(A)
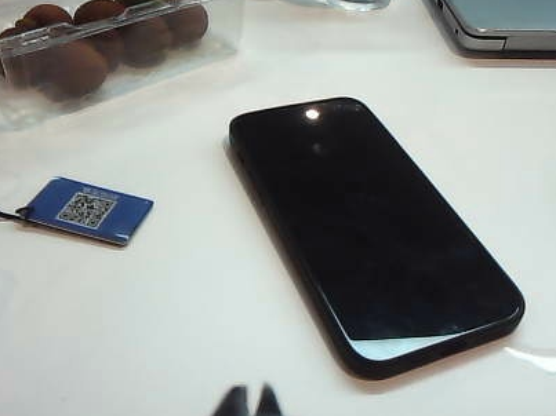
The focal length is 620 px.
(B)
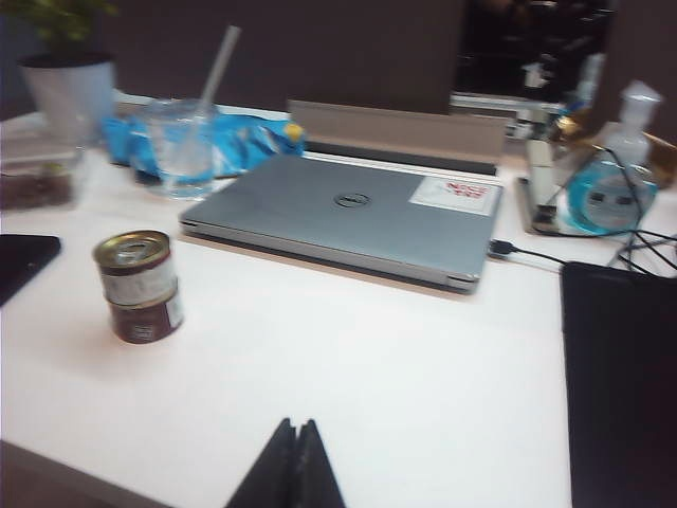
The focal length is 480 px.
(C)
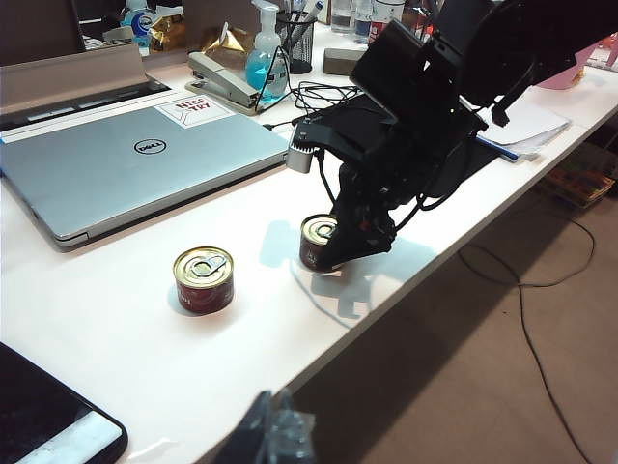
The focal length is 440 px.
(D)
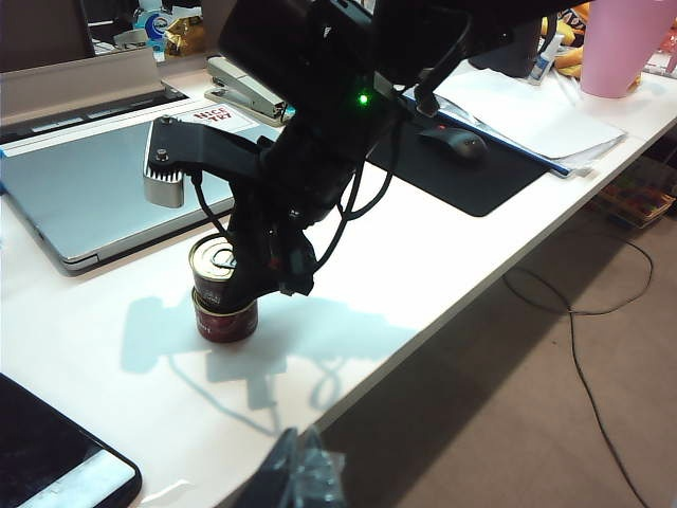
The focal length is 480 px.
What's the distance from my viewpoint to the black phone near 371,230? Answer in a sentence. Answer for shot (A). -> The camera sees the black phone near 371,230 at a depth of 27.6 centimetres.
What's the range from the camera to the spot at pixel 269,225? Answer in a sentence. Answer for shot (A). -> The spot at pixel 269,225 has a depth from the camera of 29.0 centimetres.
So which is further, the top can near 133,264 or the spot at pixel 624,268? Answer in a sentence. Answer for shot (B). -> Measured from the camera, the farther of the top can near 133,264 and the spot at pixel 624,268 is the spot at pixel 624,268.
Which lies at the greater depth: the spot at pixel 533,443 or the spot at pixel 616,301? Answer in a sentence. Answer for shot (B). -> Out of the spot at pixel 533,443 and the spot at pixel 616,301, the one further from the camera is the spot at pixel 616,301.
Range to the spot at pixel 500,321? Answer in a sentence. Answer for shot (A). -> Seen from the camera, the spot at pixel 500,321 lies at a depth of 24.5 centimetres.
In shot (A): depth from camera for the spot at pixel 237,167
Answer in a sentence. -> The camera is separated from the spot at pixel 237,167 by 32.0 centimetres.
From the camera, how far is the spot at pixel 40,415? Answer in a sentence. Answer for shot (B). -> In camera coordinates, the spot at pixel 40,415 has a depth of 31.6 centimetres.
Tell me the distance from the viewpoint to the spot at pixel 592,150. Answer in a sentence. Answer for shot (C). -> The estimated depth of the spot at pixel 592,150 from the camera is 220.7 centimetres.
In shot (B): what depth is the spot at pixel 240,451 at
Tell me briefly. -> The spot at pixel 240,451 sits 29.5 centimetres from the camera.
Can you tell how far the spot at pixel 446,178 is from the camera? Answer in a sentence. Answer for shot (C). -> Seen from the camera, the spot at pixel 446,178 lies at a depth of 62.9 centimetres.
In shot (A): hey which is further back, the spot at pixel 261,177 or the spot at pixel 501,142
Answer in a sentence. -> Out of the spot at pixel 261,177 and the spot at pixel 501,142, the one further from the camera is the spot at pixel 501,142.
